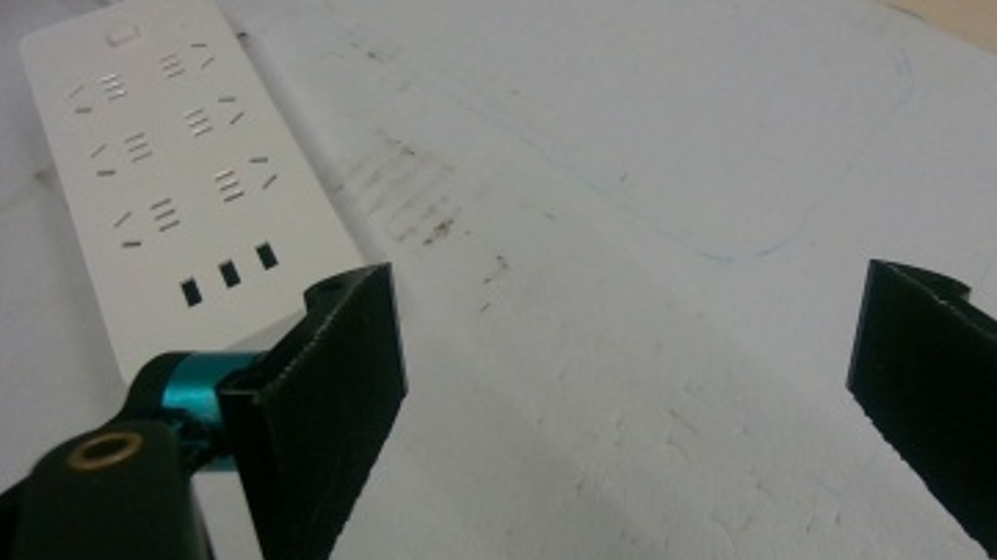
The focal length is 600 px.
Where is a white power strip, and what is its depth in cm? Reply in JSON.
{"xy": [211, 233], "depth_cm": 22.2}
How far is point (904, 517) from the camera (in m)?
0.19
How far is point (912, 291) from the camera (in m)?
0.09
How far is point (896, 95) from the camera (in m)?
0.28
